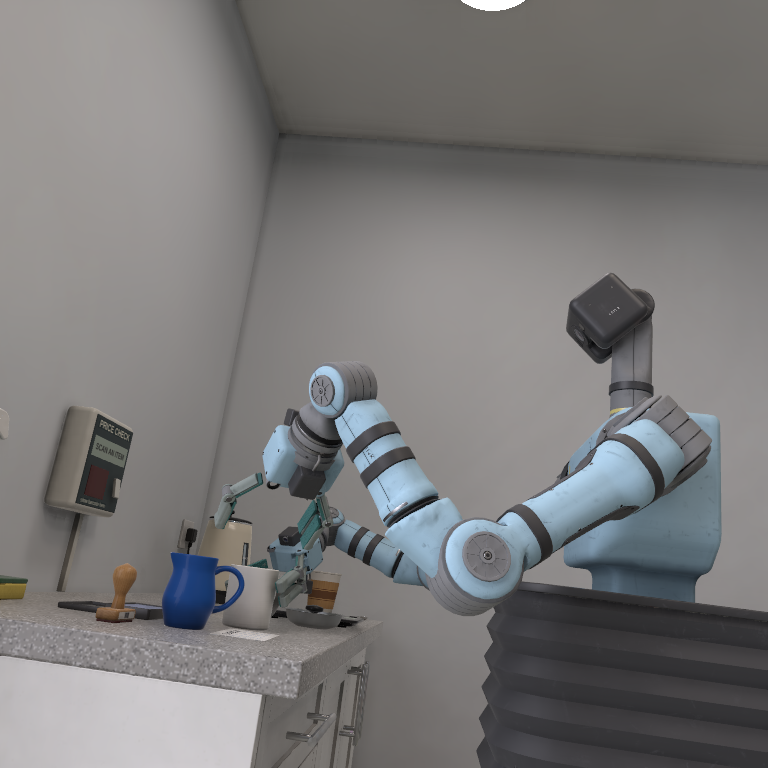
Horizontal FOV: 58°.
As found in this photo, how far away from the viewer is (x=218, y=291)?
215.4 centimetres

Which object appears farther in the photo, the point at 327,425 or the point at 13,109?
the point at 13,109

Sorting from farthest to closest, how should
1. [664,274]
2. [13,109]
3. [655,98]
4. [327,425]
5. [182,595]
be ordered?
[664,274] > [655,98] > [13,109] > [182,595] > [327,425]

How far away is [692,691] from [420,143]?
7.150 feet

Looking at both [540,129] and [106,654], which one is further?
[540,129]

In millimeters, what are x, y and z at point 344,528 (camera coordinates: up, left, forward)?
(-276, 75, 1319)

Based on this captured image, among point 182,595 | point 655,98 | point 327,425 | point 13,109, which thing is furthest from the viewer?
point 655,98

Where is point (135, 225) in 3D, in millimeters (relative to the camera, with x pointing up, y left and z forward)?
(362, 567, 1578)

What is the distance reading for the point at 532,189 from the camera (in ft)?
8.155

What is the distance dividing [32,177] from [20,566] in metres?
0.700

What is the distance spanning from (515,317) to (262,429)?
3.053 ft

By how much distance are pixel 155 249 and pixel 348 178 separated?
105.2 centimetres

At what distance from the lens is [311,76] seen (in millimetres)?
2313

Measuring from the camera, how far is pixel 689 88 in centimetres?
215.0

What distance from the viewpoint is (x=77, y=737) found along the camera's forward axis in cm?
76.6

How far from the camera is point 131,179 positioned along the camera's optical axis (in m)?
1.538

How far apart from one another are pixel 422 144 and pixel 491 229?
0.435 meters

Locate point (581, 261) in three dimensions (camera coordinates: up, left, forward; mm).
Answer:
(424, -683, 2390)

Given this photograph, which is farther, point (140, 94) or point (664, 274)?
point (664, 274)

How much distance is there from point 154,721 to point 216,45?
5.849 feet

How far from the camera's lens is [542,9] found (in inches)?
76.28

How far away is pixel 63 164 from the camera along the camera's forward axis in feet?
4.198

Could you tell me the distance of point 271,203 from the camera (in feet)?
8.341
